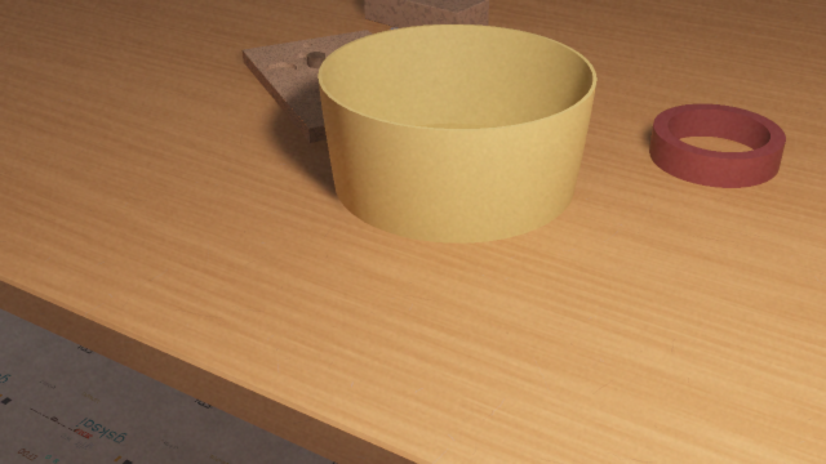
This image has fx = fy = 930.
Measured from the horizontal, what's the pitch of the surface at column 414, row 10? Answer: 89 deg
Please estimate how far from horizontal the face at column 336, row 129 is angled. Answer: 85 deg
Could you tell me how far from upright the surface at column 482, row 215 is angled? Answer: 6 deg
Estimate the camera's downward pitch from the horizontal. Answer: 32 deg
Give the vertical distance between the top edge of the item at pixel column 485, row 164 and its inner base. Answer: 8.2 cm
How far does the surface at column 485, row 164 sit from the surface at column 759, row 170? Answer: 22.9 cm
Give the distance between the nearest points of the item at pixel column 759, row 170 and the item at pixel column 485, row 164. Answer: 6.5 cm
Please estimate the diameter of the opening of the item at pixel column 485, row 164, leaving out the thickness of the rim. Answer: 18.9 cm
